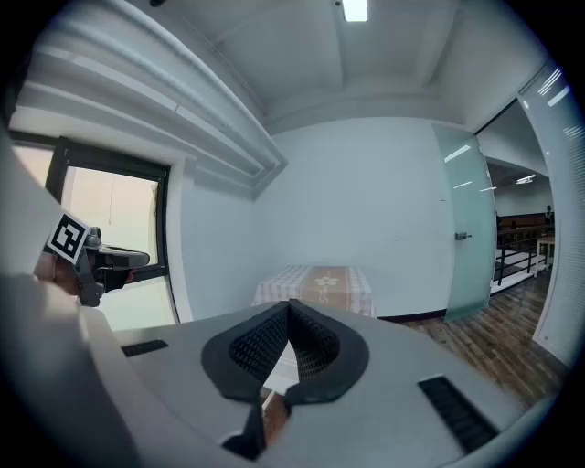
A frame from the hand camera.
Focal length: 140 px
The depth of the spot at (313, 274) is 1.2 m.
As for the spot at (284, 192) and the spot at (346, 270), the farther away is the spot at (284, 192).
From the lens, the spot at (398, 224) is about 1.3 m away.
